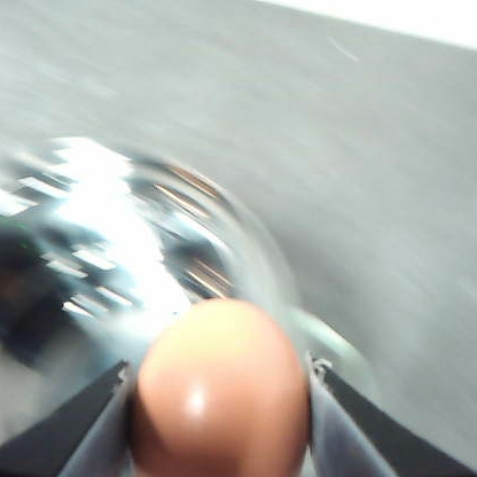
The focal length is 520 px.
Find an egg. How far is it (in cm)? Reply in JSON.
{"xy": [220, 412], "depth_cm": 10.3}
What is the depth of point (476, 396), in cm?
35.1
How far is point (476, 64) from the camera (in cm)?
50.7
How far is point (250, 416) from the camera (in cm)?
10.4
